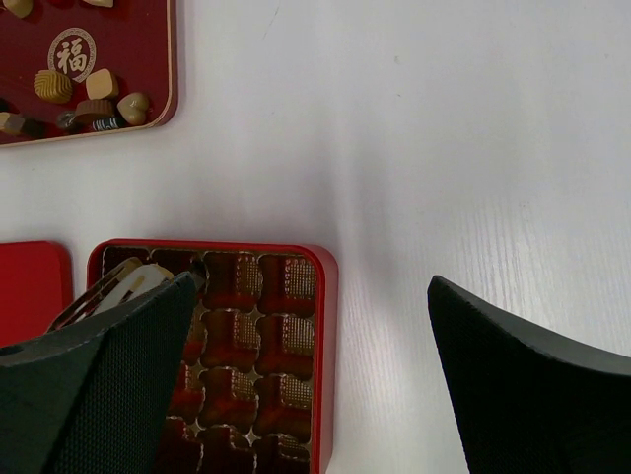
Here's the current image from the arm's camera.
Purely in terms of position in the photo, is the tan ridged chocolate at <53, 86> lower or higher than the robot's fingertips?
The tan ridged chocolate at <53, 86> is higher in the photo.
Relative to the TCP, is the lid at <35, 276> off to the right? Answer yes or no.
no
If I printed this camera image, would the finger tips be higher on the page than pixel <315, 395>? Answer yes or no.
Yes.
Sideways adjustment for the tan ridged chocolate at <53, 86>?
Estimate: 23.8 centimetres left.
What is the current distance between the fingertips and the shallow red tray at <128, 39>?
I'd put it at 32.9 centimetres.
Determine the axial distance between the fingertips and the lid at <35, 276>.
12.0 centimetres forward.
